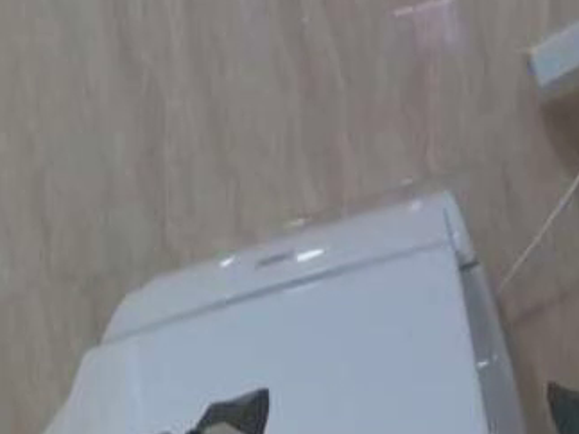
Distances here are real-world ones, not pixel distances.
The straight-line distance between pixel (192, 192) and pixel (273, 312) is 15.2 inches.
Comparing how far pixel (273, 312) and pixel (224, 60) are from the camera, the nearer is pixel (273, 312).
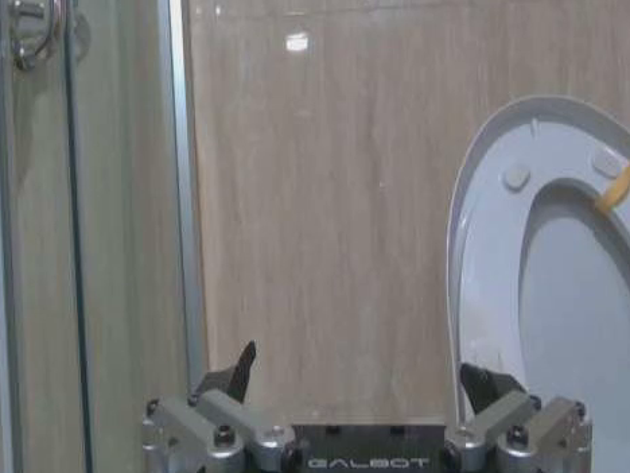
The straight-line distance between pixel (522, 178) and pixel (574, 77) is 17.4 inches.
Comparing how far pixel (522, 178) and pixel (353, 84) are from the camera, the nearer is pixel (522, 178).
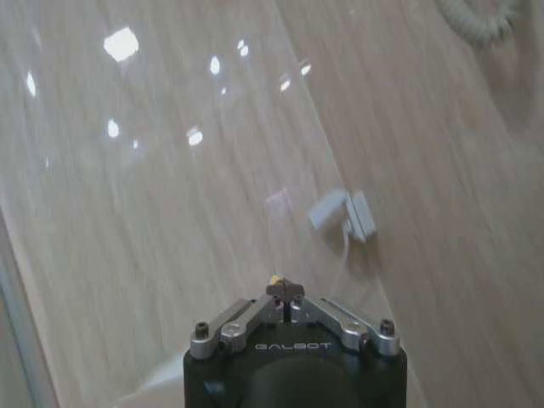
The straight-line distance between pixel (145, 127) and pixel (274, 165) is 17.9 inches.
